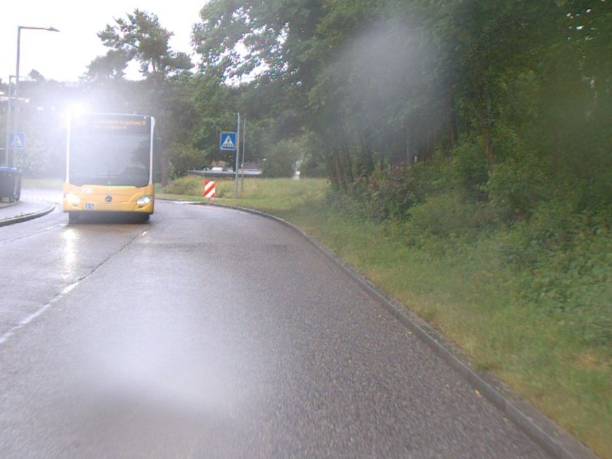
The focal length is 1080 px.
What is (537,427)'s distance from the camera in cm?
642

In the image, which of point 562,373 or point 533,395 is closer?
point 533,395

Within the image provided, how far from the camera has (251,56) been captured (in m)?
35.3

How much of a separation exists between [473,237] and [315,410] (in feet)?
38.2

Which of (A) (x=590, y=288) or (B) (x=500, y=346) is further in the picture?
(A) (x=590, y=288)

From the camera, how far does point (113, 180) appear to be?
30.5 metres

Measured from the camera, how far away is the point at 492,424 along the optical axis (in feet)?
22.1

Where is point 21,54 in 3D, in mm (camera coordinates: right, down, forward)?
(-14093, -8253, 52810)

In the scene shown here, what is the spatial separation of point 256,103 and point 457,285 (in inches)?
929

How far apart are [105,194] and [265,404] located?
24.1 m

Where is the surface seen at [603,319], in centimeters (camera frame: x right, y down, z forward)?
(238, 68, 880)

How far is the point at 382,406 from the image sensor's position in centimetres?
706

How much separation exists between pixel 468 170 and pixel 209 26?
43.1 feet

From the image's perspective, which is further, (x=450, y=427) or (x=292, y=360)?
(x=292, y=360)

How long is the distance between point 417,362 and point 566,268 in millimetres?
5031

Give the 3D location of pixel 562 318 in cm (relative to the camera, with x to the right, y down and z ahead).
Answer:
(221, 72, 944)

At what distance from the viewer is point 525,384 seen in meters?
7.24

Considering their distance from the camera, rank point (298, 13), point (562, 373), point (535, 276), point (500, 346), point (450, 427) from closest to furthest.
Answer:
point (450, 427), point (562, 373), point (500, 346), point (535, 276), point (298, 13)

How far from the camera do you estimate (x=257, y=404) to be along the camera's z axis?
7.17 metres

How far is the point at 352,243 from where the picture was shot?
19.7 m

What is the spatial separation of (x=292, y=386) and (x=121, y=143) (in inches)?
940

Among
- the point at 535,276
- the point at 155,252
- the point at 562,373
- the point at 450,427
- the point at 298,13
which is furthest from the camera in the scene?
the point at 298,13

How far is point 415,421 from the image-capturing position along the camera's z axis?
675 cm
